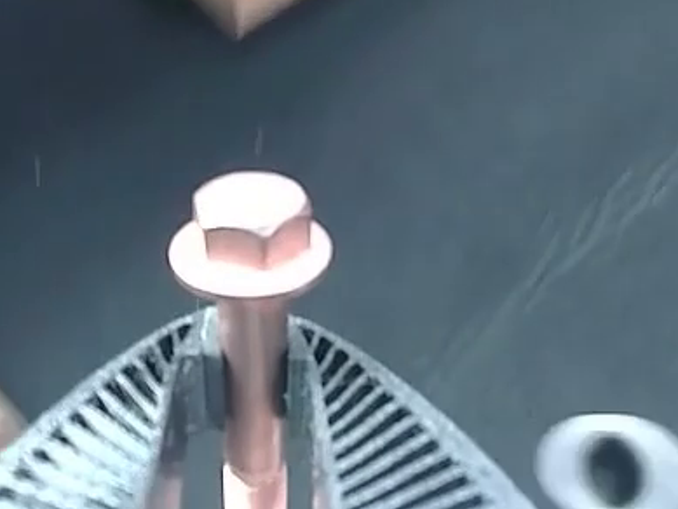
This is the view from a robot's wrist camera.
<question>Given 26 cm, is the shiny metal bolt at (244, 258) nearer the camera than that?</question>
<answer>Yes.</answer>
